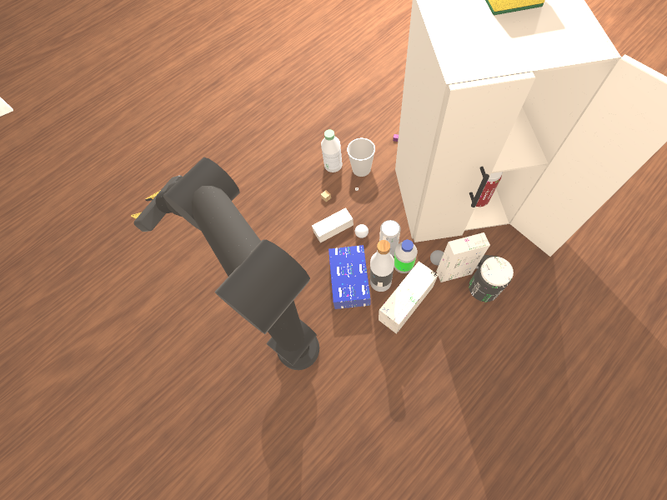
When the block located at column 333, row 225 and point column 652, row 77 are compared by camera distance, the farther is the block located at column 333, row 225.
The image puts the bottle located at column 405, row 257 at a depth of 1.035 m.
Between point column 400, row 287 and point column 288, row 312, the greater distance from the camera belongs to point column 400, row 287.
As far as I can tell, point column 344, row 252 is 1.096 m from the camera.
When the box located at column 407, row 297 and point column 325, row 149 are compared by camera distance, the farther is point column 325, row 149.
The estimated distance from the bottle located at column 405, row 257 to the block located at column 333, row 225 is 0.244 m.
